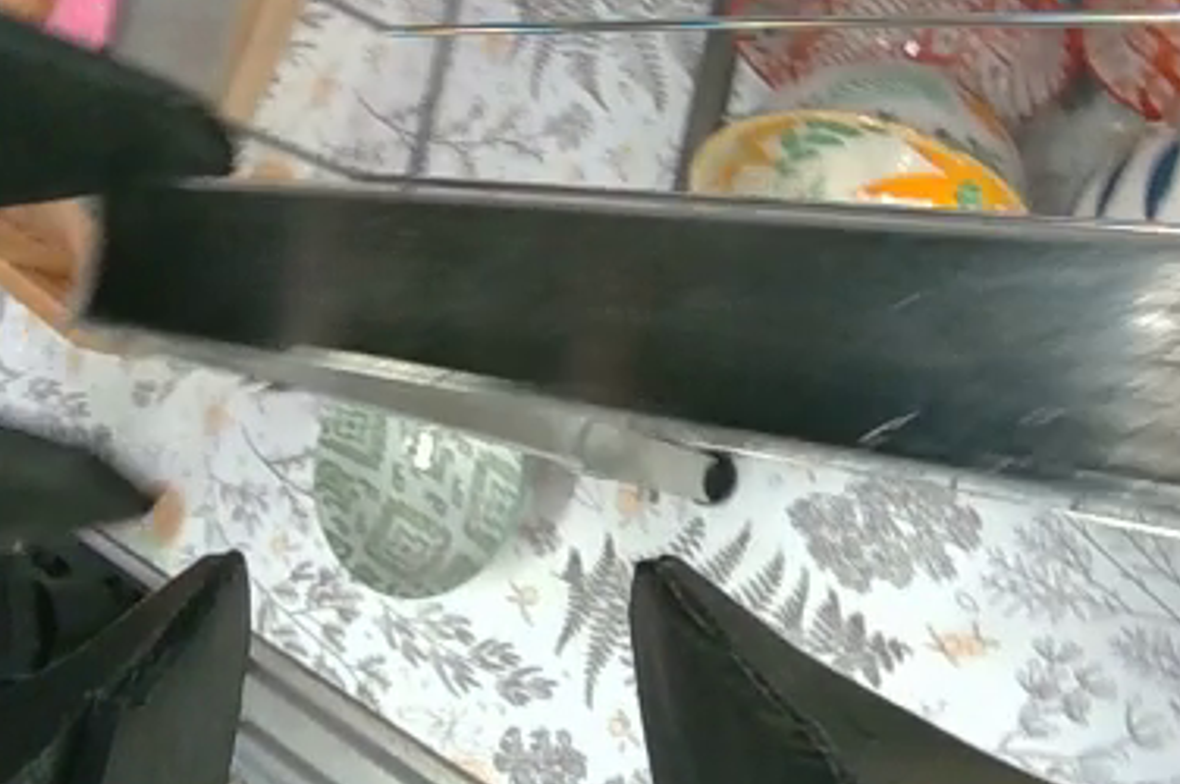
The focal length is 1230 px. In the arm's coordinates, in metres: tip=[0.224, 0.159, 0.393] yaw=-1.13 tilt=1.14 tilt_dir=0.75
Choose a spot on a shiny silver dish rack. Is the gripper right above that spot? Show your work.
Shiny silver dish rack: pixel (1153, 384)
Going straight down, the gripper lands at: (1021, 563)
Offset right in the image ≈ 0.079 m
Offset up in the image ≈ 0.007 m
Image right, in the arm's axes = (cos(yaw), sin(yaw)) = (cos(-1.13), sin(-1.13)) = (0.427, -0.904)
Image up, in the arm's axes = (-sin(yaw), cos(yaw)) = (0.904, 0.427)
Move = offset right * image right + offset up * image up = 0.079 * (0.427, -0.904) + 0.007 * (0.904, 0.427) = (0.040, -0.068) m
Target = tip + move = (0.224, 0.159) + (0.040, -0.068) = (0.264, 0.091) m
Length of the move = sqrt(0.040^2 + (-0.068)^2) = 0.079 m
Lined up (within 0.02 m)? 0.079 >= 0.02, so no
